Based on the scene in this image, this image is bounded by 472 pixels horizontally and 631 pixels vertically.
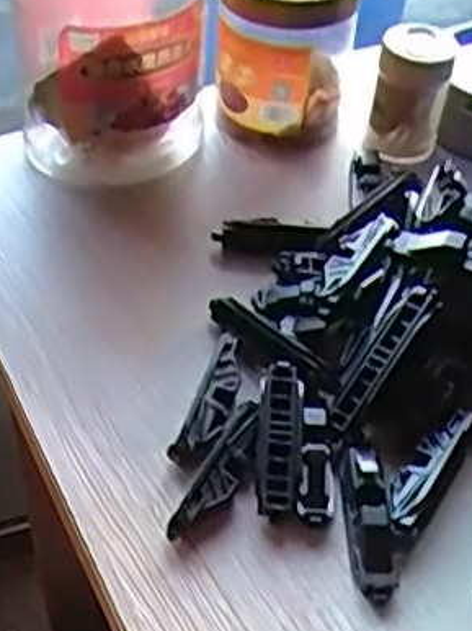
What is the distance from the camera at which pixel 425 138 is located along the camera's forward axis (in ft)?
2.008

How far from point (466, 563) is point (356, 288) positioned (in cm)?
14.7

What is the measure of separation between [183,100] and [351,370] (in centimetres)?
22.3

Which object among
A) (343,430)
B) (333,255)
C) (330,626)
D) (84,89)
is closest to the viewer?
(330,626)

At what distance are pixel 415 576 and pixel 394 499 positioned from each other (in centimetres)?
3.4

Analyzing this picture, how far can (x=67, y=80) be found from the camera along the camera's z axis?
1.752 ft

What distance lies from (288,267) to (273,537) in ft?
0.535

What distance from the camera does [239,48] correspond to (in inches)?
22.97

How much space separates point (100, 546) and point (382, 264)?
0.202m

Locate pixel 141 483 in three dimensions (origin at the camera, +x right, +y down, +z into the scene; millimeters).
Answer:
(-44, 77, 420)

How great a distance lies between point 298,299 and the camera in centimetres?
49.2

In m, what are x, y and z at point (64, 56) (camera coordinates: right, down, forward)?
(-0.097, -0.146, 0.522)

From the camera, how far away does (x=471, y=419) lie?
442 mm

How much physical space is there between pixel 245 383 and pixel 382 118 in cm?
24.0

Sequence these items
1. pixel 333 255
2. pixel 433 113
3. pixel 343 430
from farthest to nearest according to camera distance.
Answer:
pixel 433 113, pixel 333 255, pixel 343 430

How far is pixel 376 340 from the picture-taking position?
0.440 m

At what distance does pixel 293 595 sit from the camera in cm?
38.4

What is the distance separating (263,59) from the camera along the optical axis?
576 millimetres

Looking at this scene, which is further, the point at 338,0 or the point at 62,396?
the point at 338,0

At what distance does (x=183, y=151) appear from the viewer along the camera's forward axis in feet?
2.009

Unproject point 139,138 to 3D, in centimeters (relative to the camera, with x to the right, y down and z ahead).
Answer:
(-6.1, -11.1, 58.3)

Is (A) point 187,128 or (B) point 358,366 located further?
(A) point 187,128

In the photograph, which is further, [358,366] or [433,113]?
[433,113]
